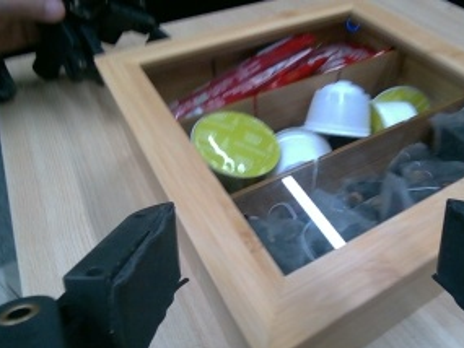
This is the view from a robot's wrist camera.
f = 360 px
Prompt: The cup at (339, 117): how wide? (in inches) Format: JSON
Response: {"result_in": 1.5}

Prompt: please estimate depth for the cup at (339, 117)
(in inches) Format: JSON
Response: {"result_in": 9.1}

